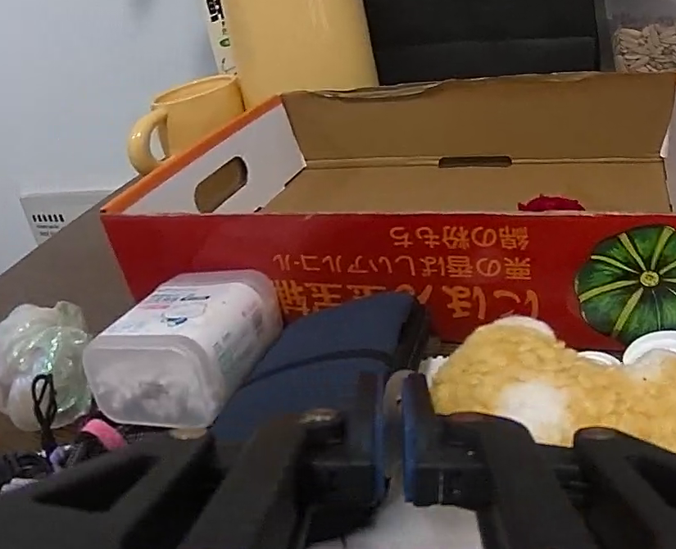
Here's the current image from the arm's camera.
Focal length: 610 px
<question>Pixel (x=408, y=187) further away than pixel (x=460, y=479)?
[A] No
[B] Yes</question>
<answer>[B] Yes</answer>
<question>Depth reading at pixel (x=34, y=386)?
[A] 31 millimetres
[B] 129 millimetres
[C] 260 millimetres
[D] 64 millimetres</question>
<answer>[C] 260 millimetres</answer>
<question>Can you tell how much farther the camera is from pixel (x=5, y=147) than from pixel (x=533, y=170)?
[A] 2098 millimetres
[B] 1289 millimetres
[C] 793 millimetres
[D] 487 millimetres</question>
<answer>[C] 793 millimetres</answer>
<question>Is pixel (x=252, y=189) more remote from the camera than pixel (x=534, y=283)?
[A] Yes
[B] No</question>
<answer>[A] Yes</answer>
